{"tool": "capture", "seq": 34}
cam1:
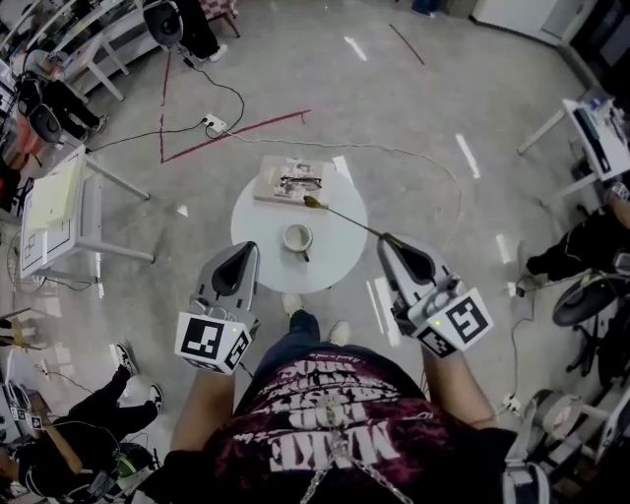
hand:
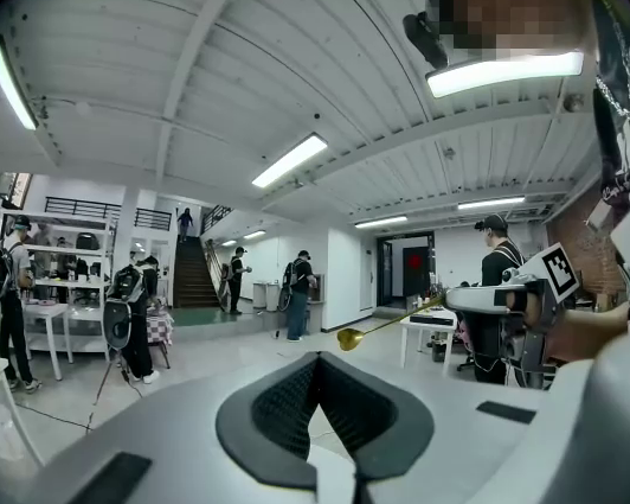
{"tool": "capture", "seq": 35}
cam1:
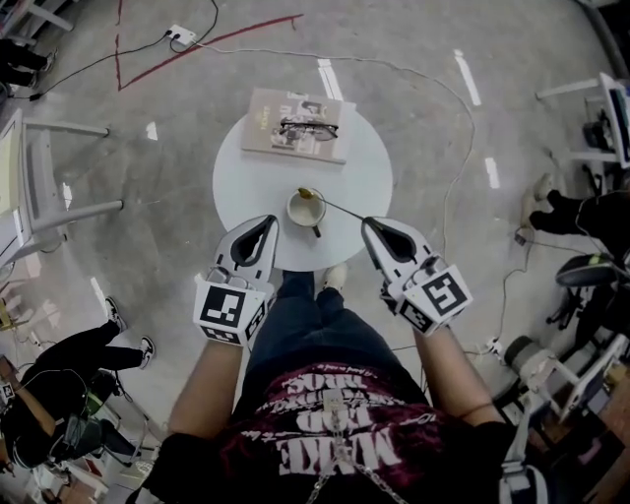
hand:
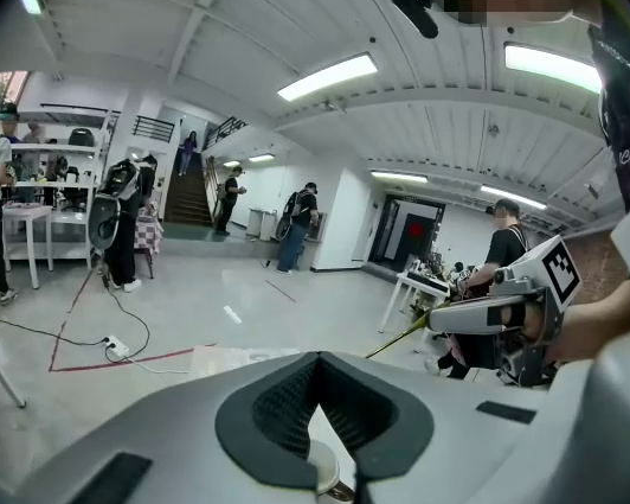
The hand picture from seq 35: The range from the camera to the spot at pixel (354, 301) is 287 centimeters.
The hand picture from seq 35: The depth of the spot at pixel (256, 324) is 162 centimeters.
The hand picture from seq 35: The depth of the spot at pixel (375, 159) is 385 centimeters.
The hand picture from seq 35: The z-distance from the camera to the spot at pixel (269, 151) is 471 centimeters.
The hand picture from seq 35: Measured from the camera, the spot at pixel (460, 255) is 413 centimeters away.
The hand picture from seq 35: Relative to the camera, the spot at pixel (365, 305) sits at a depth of 282 centimeters.
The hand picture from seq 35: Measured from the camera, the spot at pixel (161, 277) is 187 centimeters away.
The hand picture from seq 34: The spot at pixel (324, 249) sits 403 centimeters from the camera.
